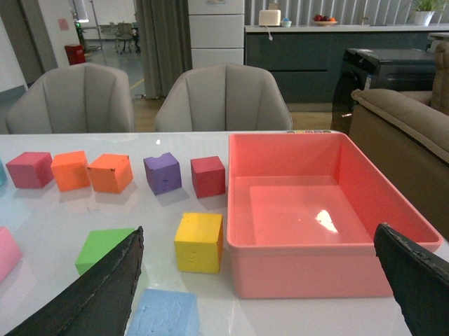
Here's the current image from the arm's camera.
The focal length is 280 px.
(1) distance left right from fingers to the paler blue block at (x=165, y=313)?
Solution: Left 2.7 inches.
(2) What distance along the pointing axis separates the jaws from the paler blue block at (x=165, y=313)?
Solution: 3.9 inches.
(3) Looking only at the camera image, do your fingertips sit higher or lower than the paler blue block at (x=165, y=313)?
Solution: Higher.
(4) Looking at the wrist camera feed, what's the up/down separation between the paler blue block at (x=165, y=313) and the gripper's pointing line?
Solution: Down 7.9 inches.
